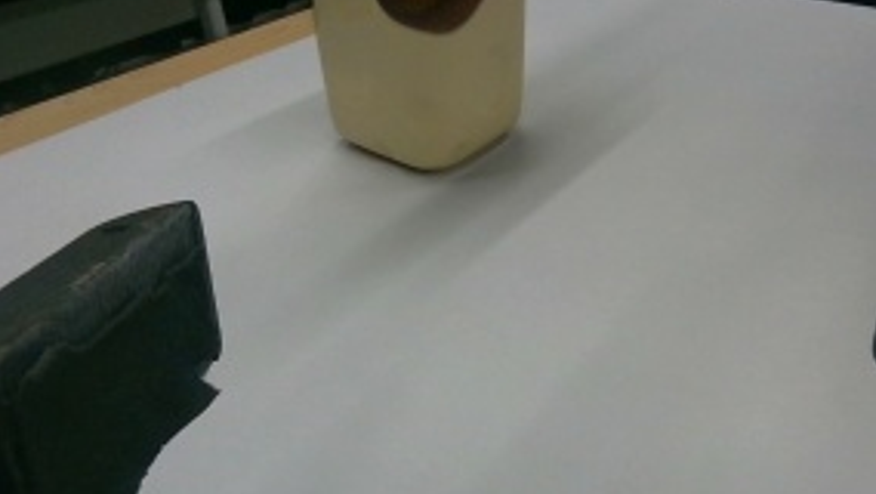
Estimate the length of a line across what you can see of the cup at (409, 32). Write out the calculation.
Real span ≈ 9.8 cm
Edge pixels: (316, 32), (522, 32)
Span in the image = 522 - 316 = 206 px
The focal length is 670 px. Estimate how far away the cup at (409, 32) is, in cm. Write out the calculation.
Depth = focal length × real span / span in the image = 670 × 9.8 / 206 = 31.9 cm
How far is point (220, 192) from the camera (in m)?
0.319
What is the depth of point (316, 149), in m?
0.354
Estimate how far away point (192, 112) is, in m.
0.389
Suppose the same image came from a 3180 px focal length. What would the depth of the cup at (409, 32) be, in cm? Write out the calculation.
Depth = focal length × real span / span in the image = 3180 × 9.8 / 206 = 151.3 cm
